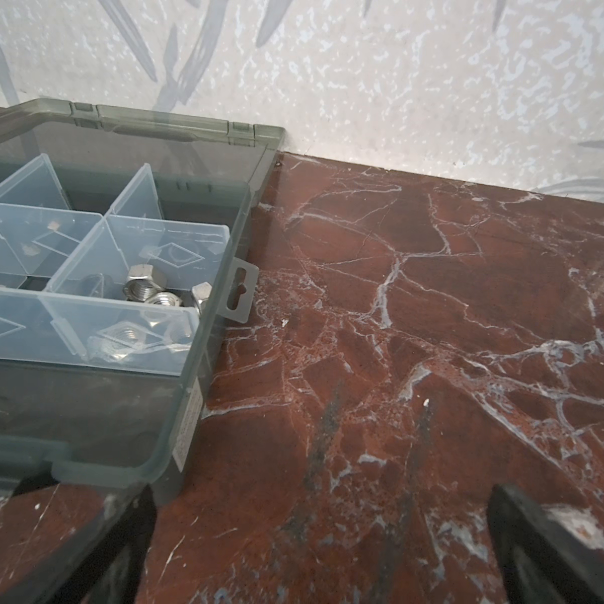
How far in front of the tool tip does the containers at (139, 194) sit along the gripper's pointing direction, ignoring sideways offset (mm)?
176 mm
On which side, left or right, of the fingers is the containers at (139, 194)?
Left
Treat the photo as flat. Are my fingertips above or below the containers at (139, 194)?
Below
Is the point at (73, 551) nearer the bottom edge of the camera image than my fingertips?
Yes
